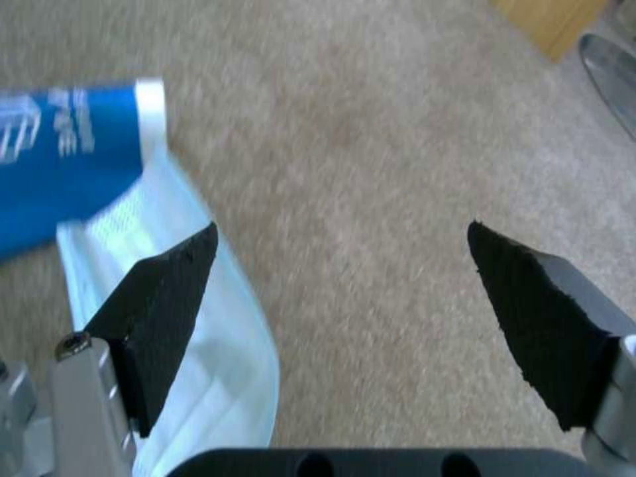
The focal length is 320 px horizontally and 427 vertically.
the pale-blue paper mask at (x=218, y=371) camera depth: 0.183 m.
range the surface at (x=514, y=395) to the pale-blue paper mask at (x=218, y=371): 0.246 m.
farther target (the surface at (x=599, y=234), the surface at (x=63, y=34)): The surface at (x=599, y=234).
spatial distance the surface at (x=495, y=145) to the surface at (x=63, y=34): 0.486 m.
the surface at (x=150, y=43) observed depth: 0.291 m.
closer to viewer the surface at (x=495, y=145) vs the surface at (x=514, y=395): The surface at (x=514, y=395).
